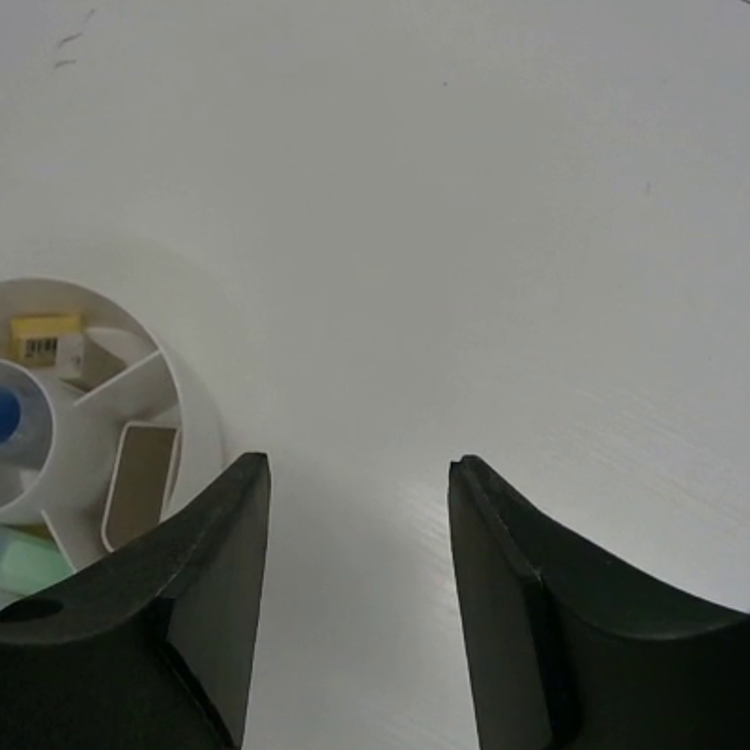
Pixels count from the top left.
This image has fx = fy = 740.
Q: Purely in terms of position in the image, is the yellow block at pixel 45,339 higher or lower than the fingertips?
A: Higher
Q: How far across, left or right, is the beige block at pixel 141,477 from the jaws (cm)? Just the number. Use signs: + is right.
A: -9.7
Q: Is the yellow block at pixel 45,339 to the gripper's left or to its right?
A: left
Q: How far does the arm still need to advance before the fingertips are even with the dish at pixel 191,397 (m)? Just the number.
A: 0.117
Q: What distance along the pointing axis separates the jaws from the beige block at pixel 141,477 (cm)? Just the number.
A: 9.3
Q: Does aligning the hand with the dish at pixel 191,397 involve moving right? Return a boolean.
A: False
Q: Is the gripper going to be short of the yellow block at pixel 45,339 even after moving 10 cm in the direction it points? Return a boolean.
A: True
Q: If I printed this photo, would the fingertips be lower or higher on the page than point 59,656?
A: Higher
